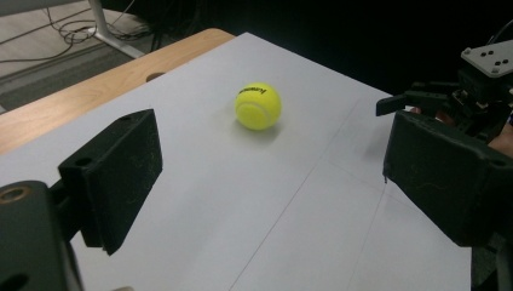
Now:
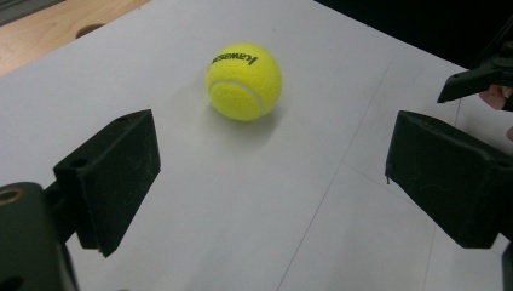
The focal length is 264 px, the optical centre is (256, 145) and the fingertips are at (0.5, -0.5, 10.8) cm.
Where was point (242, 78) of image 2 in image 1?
[257, 101]
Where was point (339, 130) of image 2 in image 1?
[321, 139]
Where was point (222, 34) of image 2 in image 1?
[243, 79]
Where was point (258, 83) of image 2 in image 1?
[266, 104]
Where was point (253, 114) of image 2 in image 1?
[263, 125]
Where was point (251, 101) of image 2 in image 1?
[262, 115]
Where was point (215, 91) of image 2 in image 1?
[241, 109]
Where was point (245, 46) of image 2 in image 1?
[259, 83]
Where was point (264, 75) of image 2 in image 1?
[270, 100]
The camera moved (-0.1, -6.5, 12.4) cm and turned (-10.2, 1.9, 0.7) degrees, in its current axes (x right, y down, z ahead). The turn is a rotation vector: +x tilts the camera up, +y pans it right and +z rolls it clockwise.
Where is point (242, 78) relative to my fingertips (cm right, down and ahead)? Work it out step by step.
Match in image 1: (257, 101)
Lens distortion: small
Corrected for the turn = (257, 101) rotated by (10.2, -1.9, -0.7) degrees = (247, 51)
Disparity in y = 51 − 78 = -27 px
Pixels from centre = 51 − 145 = -94 px
Depth = (focal length × move down − pixels from centre × move ahead) / disparity = (264 × (-6.5) − (-94) × 12.4) / (-27) = (-1716 − (-1165.6)) / (-27) = -550.4 / (-27) = 20.4 cm
Right of the camera = (x − centre x) × depth / focal length = (242 − 256) × 20.4 / 264 = -1.1 cm
Down from the camera = (y − centre y) × depth / focal length = (78 − 145) × 20.4 / 264 = -5.2 cm
Offset = (right, down, depth) − fingertips = (-1.1, -5.2, 20.4) − (0.5, -0.5, 10.8) = (-1.6, -4.7, 9.6) cm
Between the fingers? no
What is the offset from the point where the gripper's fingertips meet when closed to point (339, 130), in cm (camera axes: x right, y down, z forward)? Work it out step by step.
Match in image 1: (321, 139)
Lens distortion: small
Corrected for the turn = (321, 139) rotated by (10.2, -1.9, -0.7) degrees = (313, 91)
Disparity in y = 91 − 130 = -39 px
Pixels from centre = 91 − 145 = -54 px
Depth = (focal length × move down − pixels from centre × move ahead) / disparity = (264 × (-6.5) − (-54) × 12.4) / (-39) = (-1716 − (-669.6)) / (-39) = -1046.4 / (-39) = 26.8 cm
Right of the camera = (x − centre x) × depth / focal length = (339 − 256) × 26.8 / 264 = 8.4 cm
Down from the camera = (y − centre y) × depth / focal length = (130 − 145) × 26.8 / 264 = -1.5 cm
Offset = (right, down, depth) − fingertips = (8.4, -1.5, 26.8) − (0.5, -0.5, 10.8) = (7.9, -1.0, 16.0) cm
Between the fingers? no
